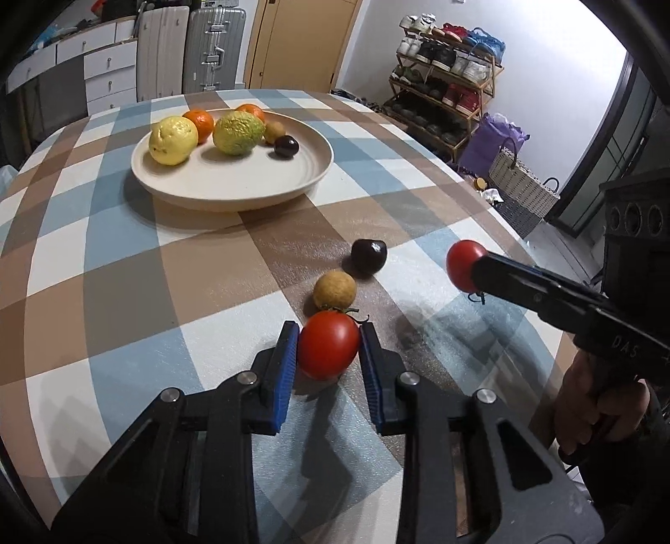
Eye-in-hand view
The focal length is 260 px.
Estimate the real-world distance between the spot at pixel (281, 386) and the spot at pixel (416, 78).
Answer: 187.4 centimeters
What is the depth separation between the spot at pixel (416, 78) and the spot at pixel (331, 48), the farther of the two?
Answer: 50.5 centimeters
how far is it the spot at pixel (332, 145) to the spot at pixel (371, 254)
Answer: 20.3 centimeters
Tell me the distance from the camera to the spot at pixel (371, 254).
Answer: 17.2 centimeters
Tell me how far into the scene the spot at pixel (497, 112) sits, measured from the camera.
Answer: 117.8 centimeters
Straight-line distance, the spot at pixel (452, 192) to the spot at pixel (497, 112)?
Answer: 151.7 centimeters
